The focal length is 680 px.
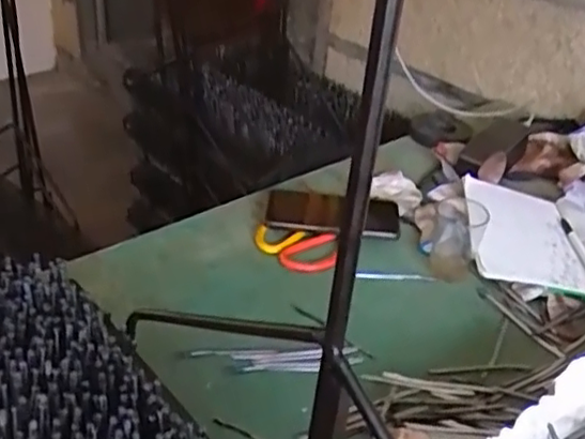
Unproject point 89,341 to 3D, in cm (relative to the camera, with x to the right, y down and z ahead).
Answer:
(-13.8, 8.3, 47.2)

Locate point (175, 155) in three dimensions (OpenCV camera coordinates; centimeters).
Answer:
(-21.6, -11.8, 128.0)

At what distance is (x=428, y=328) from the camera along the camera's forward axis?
2.443 ft

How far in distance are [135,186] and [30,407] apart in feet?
4.32

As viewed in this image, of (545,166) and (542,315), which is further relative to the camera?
(545,166)

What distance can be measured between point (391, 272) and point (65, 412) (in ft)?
1.47

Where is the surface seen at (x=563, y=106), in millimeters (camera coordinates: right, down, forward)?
(484, -202, 1199)

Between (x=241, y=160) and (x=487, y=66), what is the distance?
19.29 inches

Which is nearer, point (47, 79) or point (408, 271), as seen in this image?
point (408, 271)

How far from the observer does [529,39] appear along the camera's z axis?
1.13m

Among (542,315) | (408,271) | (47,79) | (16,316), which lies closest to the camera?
(16,316)

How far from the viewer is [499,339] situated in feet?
2.27

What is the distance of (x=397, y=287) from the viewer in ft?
2.52

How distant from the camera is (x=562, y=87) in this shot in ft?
3.85

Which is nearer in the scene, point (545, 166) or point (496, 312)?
point (496, 312)

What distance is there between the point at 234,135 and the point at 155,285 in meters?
0.56

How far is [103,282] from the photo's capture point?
742 mm

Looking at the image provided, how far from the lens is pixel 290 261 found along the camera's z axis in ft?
2.55

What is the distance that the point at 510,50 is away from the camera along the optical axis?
1160 millimetres

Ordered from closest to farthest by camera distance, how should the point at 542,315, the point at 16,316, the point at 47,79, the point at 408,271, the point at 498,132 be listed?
1. the point at 16,316
2. the point at 542,315
3. the point at 408,271
4. the point at 498,132
5. the point at 47,79

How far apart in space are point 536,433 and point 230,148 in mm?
878

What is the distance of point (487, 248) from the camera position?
0.76 meters

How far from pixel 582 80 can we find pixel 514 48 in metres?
0.13
